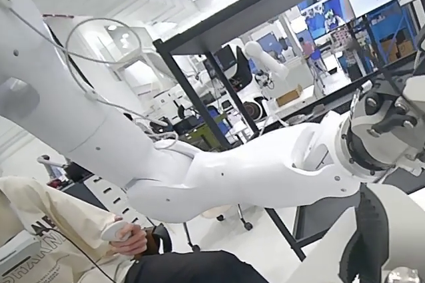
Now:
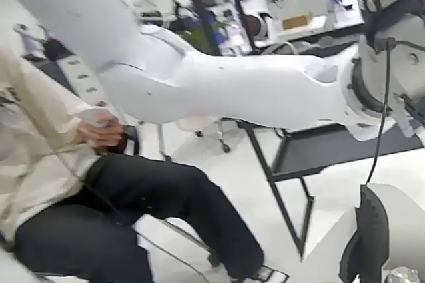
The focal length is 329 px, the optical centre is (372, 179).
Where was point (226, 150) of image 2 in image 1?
[249, 227]
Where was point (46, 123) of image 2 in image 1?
[81, 242]
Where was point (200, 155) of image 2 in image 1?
[225, 237]
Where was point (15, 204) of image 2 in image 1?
out of view
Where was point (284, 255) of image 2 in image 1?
out of view
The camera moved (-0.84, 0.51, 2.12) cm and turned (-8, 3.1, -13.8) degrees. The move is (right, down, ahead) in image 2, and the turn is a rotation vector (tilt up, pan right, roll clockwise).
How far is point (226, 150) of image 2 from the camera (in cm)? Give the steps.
In image 1: (249, 227)
Lens distortion: small
Corrected for the turn = (249, 227) rotated by (8, -3.1, 13.8) degrees = (226, 148)
Disparity in y = 148 - 150 = -2 px, too small to triangulate
Estimated depth ≈ 166.8 cm
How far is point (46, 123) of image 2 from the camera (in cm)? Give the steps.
In image 1: (81, 242)
Lens distortion: too large to triangulate
Estimated depth ≈ 66.8 cm
